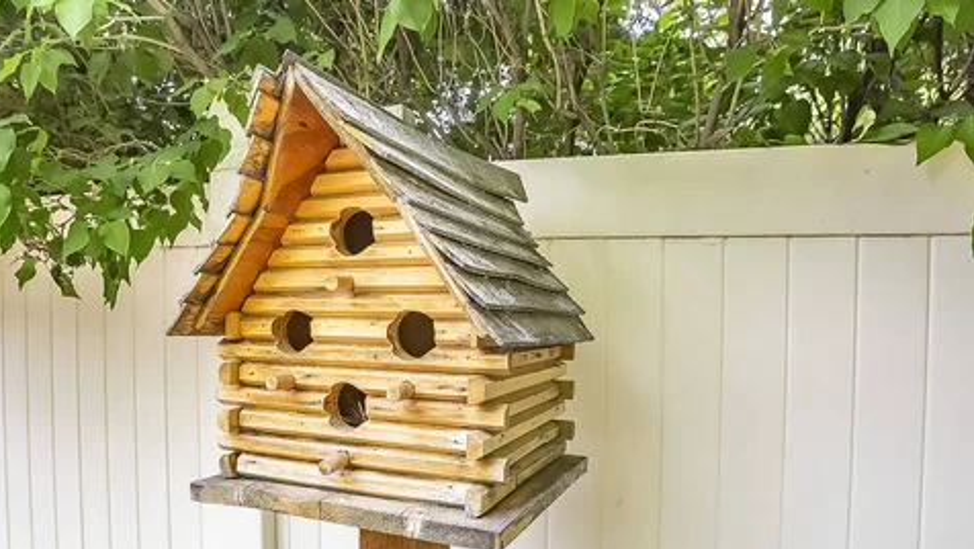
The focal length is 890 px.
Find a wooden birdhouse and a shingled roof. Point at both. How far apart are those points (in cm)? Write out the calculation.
Wooden birdhouse: at (379, 310), depth ≈ 89.2 cm
Shingled roof: at (416, 189), depth ≈ 82.9 cm
Gap across the image ≈ 11.6 cm
Depth gap = 89.2 - 82.9 = 6.3 cm
Distance = √(gap across the image² + depth gap²) = √(11.6² + 6.3²) = 13.2 cm
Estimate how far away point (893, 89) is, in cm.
111.4
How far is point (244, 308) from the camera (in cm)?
96.9
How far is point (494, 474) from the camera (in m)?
0.842
